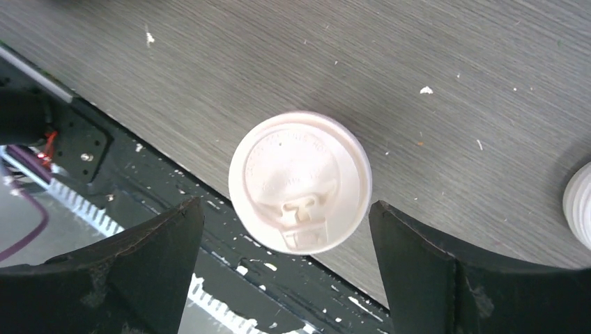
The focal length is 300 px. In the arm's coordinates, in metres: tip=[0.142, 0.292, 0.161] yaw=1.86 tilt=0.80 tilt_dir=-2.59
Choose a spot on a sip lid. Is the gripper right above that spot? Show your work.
Sip lid: pixel (300, 177)
Spot straight below the gripper: (299, 196)
Error right in the picture ≈ 0.001 m
Error up in the picture ≈ 0.012 m
Picture right, in the arm's axes = (cos(yaw), sin(yaw)) = (cos(1.86), sin(1.86)) = (-0.285, 0.958)
Picture up, in the arm's axes = (-sin(yaw), cos(yaw)) = (-0.958, -0.285)
Move = error right * picture right + error up * picture up = 0.001 * (-0.285, 0.958) + 0.012 * (-0.958, -0.285) = (-0.012, -0.002) m
Target = tip + move = (0.142, 0.292) + (-0.012, -0.002) = (0.130, 0.290) m
Length of the move = sqrt((-0.012)^2 + (-0.002)^2) = 0.012 m
Lined up (within 0.02 m)? 0.012 < 0.02, so yes
